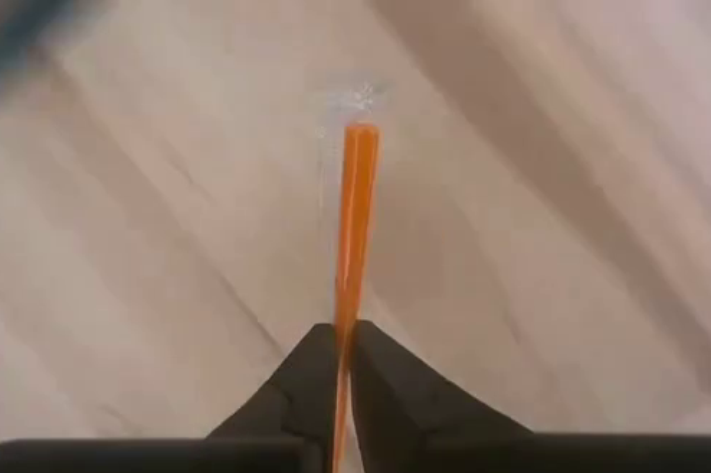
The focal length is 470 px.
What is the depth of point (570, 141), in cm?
17.1
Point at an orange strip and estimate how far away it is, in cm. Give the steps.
Location: (363, 135)
Endpoints: (340, 465), (362, 124)
Span in pixels = sqrt((362 - 340)**2 + (465 - 124)**2) = 342 px
Physical span ~ 14.0 cm
Depth = focal length * physical span / span in pixels = 470 * 14.0 / 342 = 19.2 cm
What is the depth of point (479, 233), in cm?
17.9
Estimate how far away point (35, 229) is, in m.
0.191
